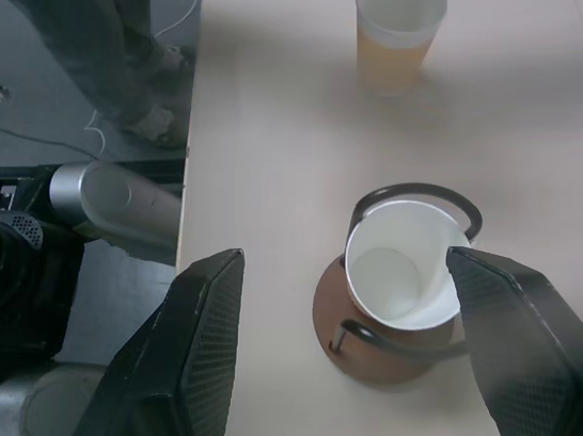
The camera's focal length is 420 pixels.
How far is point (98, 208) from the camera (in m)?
0.447
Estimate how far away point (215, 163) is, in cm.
37.0
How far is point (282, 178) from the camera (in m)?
0.362
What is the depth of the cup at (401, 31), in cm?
31.8
